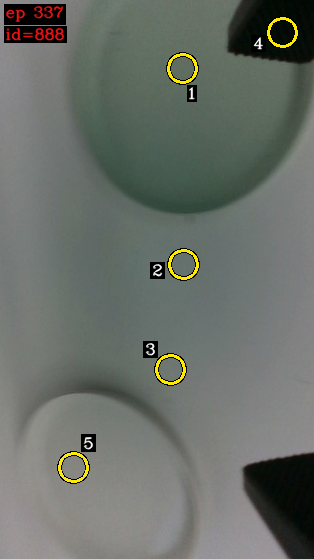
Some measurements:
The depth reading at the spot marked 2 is 40 cm.
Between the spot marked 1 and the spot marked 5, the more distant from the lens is the spot marked 5.
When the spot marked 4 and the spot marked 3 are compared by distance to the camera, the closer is the spot marked 4.
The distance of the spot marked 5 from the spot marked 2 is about 24 cm.
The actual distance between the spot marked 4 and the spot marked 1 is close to 28 cm.
